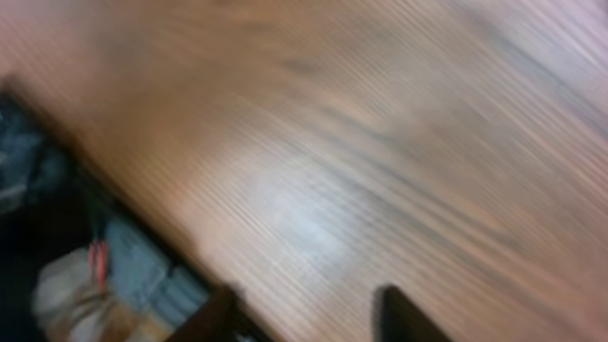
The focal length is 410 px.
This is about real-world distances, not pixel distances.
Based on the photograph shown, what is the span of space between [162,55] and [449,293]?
28.4cm

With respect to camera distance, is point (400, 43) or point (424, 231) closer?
point (400, 43)

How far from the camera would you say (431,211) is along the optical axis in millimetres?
280

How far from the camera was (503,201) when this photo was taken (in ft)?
0.856

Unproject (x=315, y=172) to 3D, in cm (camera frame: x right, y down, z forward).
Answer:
(0.9, 0.1, 30.3)

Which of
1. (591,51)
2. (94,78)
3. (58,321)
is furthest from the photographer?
(58,321)

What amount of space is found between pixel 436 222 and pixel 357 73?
0.116 meters

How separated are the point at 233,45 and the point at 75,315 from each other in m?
0.305

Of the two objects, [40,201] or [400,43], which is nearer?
[400,43]

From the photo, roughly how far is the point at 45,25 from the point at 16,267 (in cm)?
21.1

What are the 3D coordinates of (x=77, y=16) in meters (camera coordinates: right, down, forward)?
(-0.194, -0.132, 0.342)

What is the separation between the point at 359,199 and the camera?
0.975 ft

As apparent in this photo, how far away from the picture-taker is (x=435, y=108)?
260mm

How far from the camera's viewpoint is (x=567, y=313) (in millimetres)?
266

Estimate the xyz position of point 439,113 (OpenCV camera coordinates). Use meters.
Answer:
(0.087, -0.037, 0.260)

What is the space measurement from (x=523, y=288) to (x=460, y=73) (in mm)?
150

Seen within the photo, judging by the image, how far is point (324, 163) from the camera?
0.980 feet

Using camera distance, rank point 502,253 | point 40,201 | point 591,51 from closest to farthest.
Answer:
point 591,51 < point 502,253 < point 40,201

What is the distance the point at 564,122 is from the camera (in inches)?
9.33

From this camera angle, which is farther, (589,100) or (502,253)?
(502,253)

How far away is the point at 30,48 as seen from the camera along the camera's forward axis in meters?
0.370

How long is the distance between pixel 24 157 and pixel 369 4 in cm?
33.6

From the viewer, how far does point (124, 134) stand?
0.357 metres
